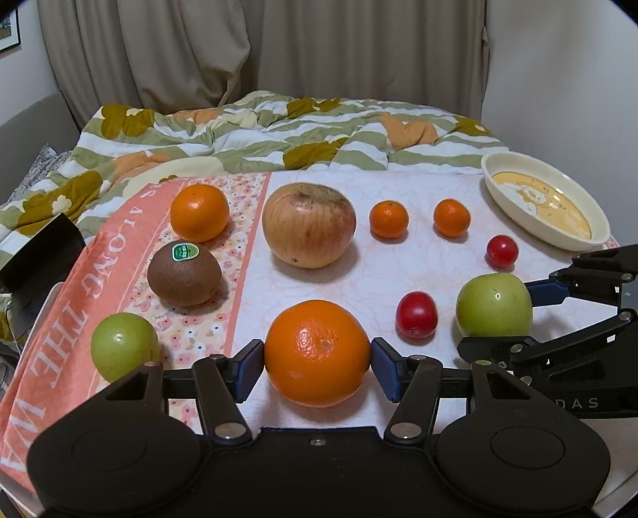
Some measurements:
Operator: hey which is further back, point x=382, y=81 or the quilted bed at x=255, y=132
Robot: Point x=382, y=81 sits farther back.
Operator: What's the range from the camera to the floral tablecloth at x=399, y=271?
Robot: Around 24.1 cm.
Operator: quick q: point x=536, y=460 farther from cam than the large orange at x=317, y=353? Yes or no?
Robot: no
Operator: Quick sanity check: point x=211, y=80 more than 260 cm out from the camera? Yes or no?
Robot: no
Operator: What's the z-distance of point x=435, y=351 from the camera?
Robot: About 19.1 cm from the camera.
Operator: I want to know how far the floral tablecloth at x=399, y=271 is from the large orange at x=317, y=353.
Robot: Best guess: 13.6 cm.
